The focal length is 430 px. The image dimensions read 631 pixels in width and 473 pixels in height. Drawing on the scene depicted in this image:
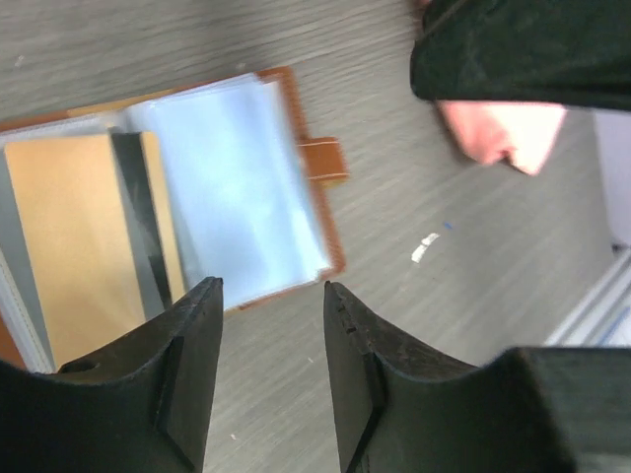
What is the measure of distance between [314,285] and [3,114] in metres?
0.161

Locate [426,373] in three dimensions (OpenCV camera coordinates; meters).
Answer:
(0.017, 0.022, 0.069)

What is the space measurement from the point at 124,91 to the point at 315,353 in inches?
6.42

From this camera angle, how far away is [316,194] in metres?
0.201

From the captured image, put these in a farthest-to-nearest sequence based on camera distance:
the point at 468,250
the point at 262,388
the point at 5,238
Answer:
the point at 468,250, the point at 262,388, the point at 5,238

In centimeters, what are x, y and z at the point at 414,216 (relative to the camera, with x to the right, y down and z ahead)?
(6.4, -1.3, 28.3)

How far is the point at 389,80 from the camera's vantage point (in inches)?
10.43

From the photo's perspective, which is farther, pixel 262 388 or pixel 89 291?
pixel 262 388

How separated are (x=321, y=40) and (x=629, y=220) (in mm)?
435

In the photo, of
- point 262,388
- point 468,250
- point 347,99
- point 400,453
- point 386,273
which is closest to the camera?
point 400,453

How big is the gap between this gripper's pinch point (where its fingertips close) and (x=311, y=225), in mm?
57

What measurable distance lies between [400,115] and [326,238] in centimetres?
11.2

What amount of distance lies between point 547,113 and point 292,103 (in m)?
0.239

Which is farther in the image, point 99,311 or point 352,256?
point 352,256

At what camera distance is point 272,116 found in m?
0.188

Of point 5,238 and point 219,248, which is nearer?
point 5,238

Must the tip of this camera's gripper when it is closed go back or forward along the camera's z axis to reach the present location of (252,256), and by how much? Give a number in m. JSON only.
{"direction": "forward", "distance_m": 0.040}

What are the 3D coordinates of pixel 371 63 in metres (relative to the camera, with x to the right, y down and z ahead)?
(0.032, -0.102, 0.255)

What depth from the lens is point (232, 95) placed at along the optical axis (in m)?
0.181

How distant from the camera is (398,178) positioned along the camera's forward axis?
0.273m

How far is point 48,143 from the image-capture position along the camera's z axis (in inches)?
5.64

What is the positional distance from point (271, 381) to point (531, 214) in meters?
0.272

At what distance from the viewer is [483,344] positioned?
1.103 ft

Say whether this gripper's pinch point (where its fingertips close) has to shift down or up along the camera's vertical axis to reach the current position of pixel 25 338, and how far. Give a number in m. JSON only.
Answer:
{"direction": "down", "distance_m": 0.019}

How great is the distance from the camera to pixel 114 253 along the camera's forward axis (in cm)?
15.7

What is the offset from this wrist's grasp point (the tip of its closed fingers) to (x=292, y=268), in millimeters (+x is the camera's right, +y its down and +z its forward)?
(5, -4, 47)

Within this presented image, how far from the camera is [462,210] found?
31.4cm
